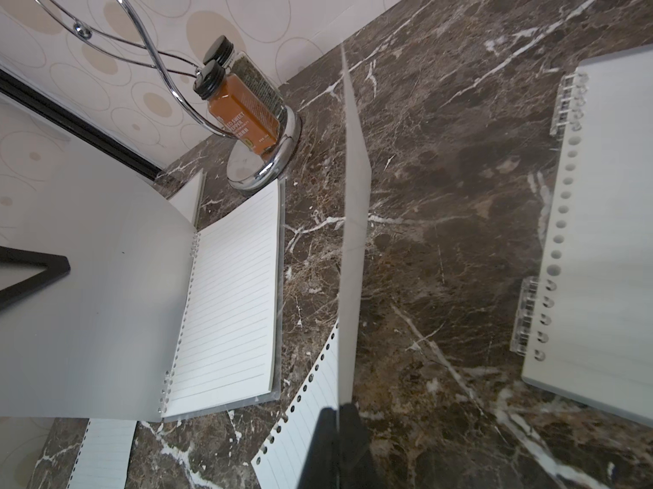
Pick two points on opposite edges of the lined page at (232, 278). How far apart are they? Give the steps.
Physical span ≈ 25.2 cm
Opposite edges: (217, 405), (241, 204)
Span in the image = √((241 − 217)² + (405 − 204)²) = 202 px
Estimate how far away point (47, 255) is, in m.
0.268
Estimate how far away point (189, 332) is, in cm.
38.4
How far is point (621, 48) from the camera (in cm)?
20.4
